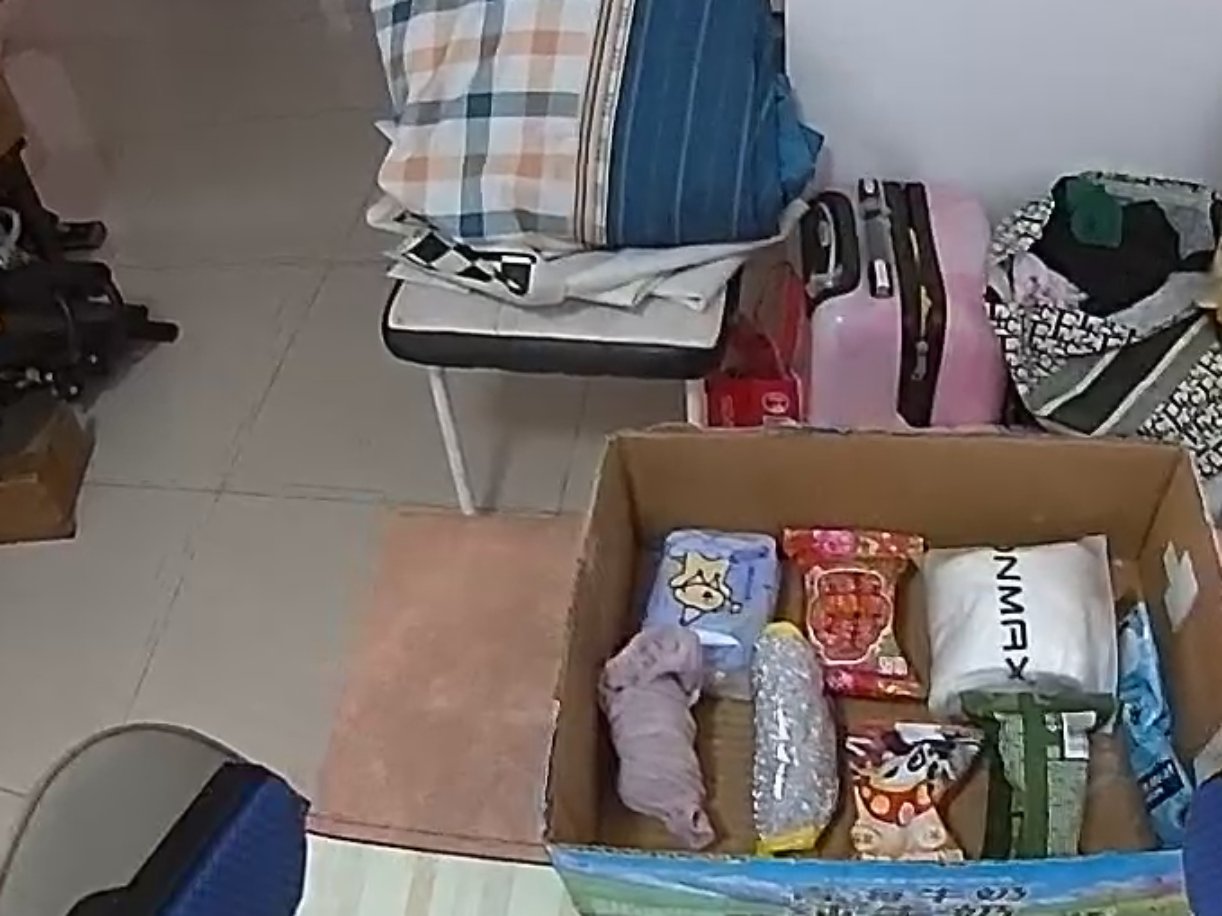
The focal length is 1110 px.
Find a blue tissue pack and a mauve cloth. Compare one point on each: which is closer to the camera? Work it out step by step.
Blue tissue pack: pixel (715, 591), depth ≈ 64.0 cm
Mauve cloth: pixel (659, 733), depth ≈ 56.0 cm
Comparison: 56.0 < 64.0
Closer to the camera: mauve cloth
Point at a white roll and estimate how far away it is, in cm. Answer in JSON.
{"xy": [1015, 621], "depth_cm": 58.5}
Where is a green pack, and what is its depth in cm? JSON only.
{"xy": [1032, 763], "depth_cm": 53.1}
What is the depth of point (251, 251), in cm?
218.0
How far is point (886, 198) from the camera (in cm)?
133.8
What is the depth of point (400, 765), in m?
0.610
